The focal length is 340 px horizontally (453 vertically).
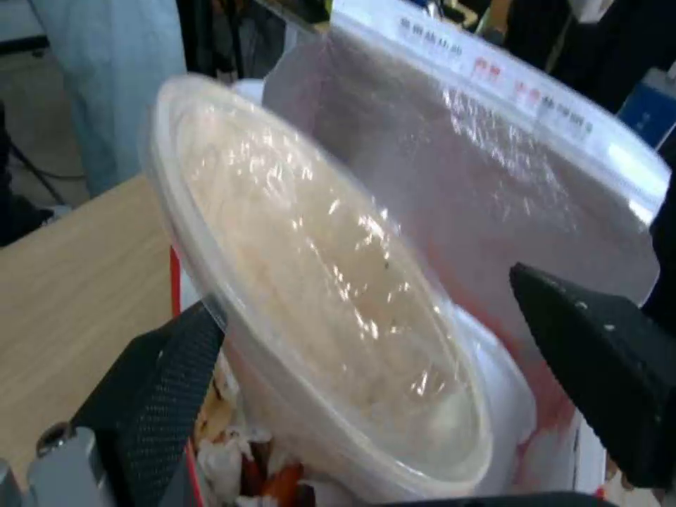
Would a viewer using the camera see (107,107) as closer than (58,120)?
Yes

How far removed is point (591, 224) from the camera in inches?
10.76

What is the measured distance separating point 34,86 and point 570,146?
2.176 meters

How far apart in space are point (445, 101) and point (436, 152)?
1.32 inches

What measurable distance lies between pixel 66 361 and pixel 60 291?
3.20 inches

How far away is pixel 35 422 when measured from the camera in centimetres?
34.0

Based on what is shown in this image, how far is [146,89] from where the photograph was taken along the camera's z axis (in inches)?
29.70

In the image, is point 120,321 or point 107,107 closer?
point 120,321

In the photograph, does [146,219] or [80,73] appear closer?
[146,219]

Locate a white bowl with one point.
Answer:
[510, 402]

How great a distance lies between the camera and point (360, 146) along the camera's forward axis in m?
0.332

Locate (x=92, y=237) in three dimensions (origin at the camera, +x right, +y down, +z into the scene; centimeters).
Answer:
(-33.7, -2.8, 46.8)

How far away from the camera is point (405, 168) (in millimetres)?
324

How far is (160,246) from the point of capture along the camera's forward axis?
483 millimetres

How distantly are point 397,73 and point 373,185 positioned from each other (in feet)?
0.276

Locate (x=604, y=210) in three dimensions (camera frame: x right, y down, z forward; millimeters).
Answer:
(208, -32, 265)

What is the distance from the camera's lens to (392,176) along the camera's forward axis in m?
0.333

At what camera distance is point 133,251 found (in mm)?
470
